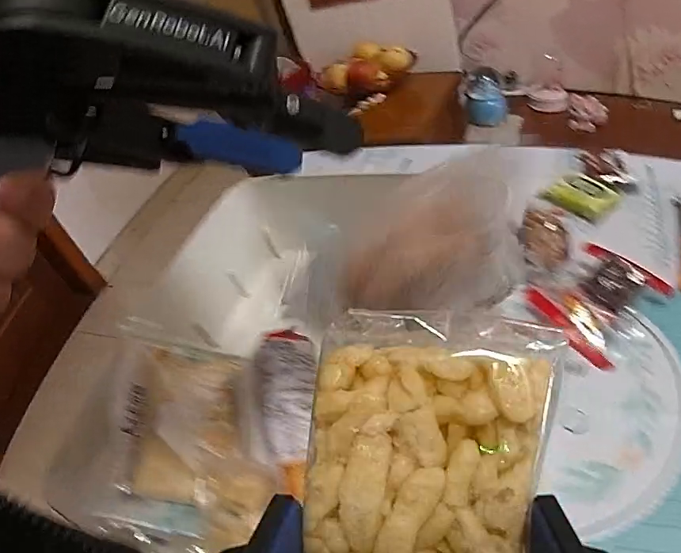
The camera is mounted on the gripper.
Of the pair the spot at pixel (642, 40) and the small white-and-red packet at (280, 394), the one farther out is the spot at pixel (642, 40).
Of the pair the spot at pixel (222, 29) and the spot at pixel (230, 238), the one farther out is the spot at pixel (230, 238).
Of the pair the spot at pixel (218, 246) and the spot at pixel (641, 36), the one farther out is the spot at pixel (641, 36).
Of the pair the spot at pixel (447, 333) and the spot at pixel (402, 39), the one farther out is the spot at pixel (402, 39).
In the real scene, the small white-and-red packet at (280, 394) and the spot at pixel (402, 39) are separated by 122.4cm, point to point.
